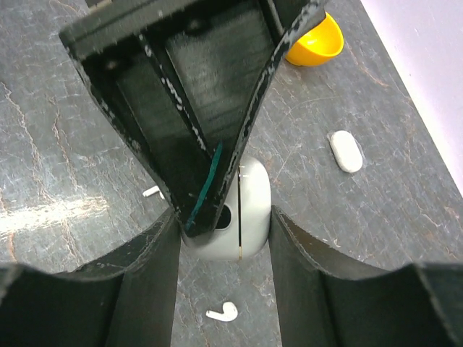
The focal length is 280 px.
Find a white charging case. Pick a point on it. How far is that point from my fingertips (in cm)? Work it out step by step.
Where the fingertips would meet: at (226, 213), depth: about 14.9 cm
White charging case: at (219, 245), depth: about 13.0 cm
Ahead = object depth - fingertip depth = 13.0 - 14.9 = -1.9 cm
Right of the fingertips: about -0.3 cm
Down from the fingertips: about 1.2 cm
Distance = sqrt(ahead^2 + right^2 + down^2) = sqrt((-1.9)^2 + (-0.3)^2 + 1.2^2) = 2.3 cm
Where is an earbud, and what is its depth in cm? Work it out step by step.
Position in the image: (230, 311)
Edge pixels: (213, 318), (236, 308)
Size in pixels = sqrt((236 - 213)^2 + (318 - 308)^2) = 25 px
Real size: about 2.6 cm
Distance from the camera = focal length * real size / size in pixels = 280 * 2.6 / 25 = 29.1 cm
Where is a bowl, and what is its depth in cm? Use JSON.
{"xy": [322, 43], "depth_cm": 47.0}
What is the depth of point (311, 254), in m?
0.09
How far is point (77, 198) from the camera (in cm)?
28.1
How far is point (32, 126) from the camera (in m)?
0.29
